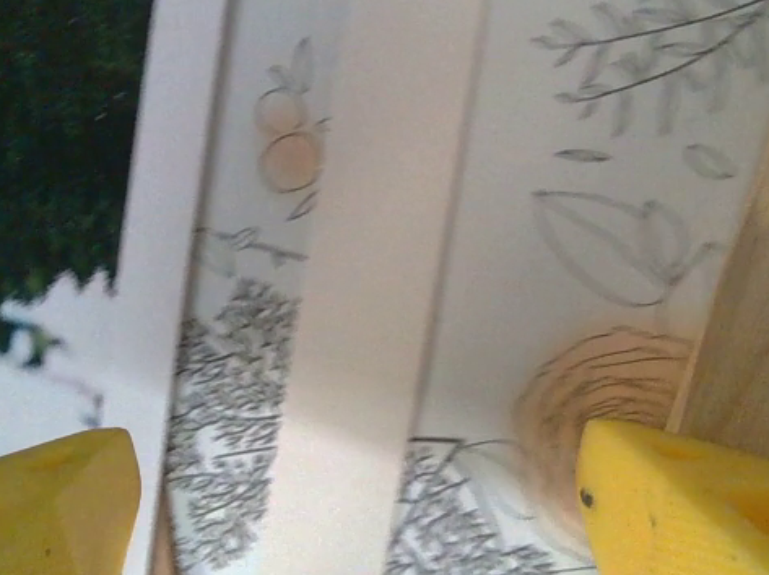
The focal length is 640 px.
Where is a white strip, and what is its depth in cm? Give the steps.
Location: (418, 12)
Edge pixels: (321, 203), (446, 224)
Span in the image = sqrt((446 - 321)^2 + (224 - 203)^2) = 127 px
True span: about 2.4 cm
Distance = focal length * true span / span in the image = 640 * 2.4 / 127 = 12.1 cm
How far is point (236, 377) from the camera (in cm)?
12.5
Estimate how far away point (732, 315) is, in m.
0.098
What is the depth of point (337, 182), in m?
0.118
